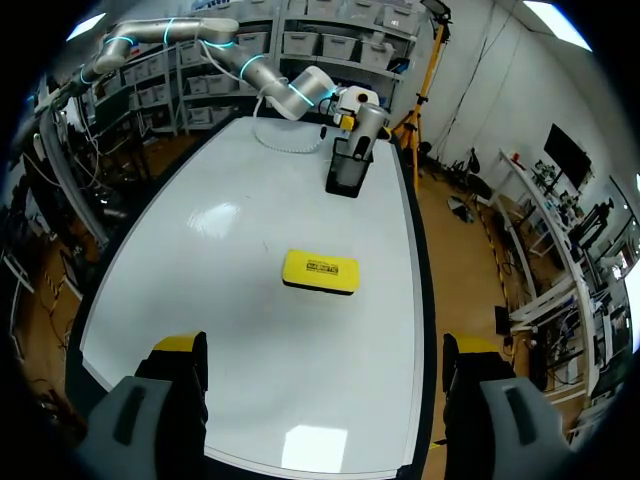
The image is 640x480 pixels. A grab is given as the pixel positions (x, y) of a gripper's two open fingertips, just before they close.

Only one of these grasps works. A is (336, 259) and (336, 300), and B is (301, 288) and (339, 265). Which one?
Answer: A

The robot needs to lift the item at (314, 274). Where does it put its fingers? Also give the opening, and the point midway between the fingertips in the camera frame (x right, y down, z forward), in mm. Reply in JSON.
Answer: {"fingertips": [[325, 302], [331, 255]], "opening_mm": 80, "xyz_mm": [5, 49, 314]}

